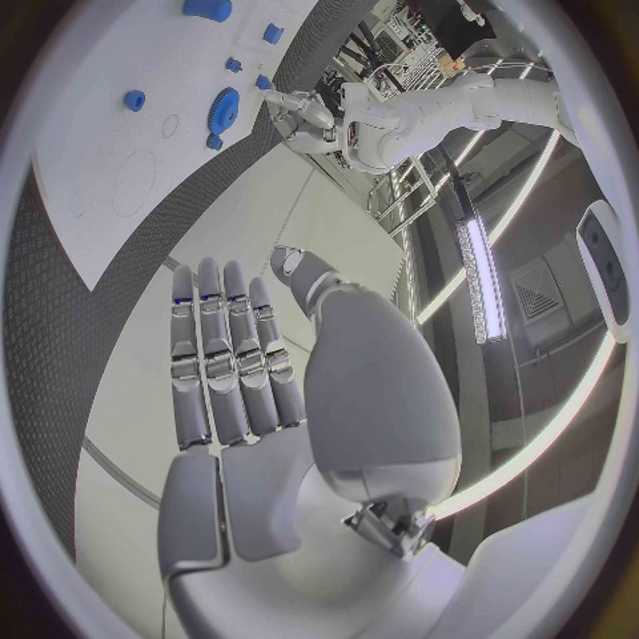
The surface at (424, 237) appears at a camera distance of 8.3 feet.
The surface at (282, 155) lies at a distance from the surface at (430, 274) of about 7.8 feet.
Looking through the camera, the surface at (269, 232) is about 3.8 feet away.
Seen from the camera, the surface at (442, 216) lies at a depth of 7.4 feet.
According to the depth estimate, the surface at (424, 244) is 8.3 feet from the camera.
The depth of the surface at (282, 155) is 3.7 feet.
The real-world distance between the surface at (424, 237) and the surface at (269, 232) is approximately 8.6 feet.
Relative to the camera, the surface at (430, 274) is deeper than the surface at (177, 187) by 7.0 feet.
